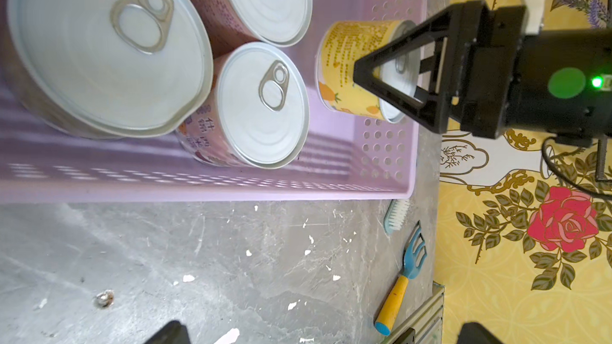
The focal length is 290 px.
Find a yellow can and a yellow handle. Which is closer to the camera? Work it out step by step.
Yellow can: at (352, 39), depth ≈ 22.5 cm
Yellow handle: at (383, 325), depth ≈ 43.6 cm
Compare the depths: 22.5 < 43.6
Answer: yellow can
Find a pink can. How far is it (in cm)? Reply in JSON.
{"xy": [247, 127], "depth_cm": 17.6}
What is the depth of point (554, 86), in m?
0.157
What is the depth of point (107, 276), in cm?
17.6
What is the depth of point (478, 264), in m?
0.685
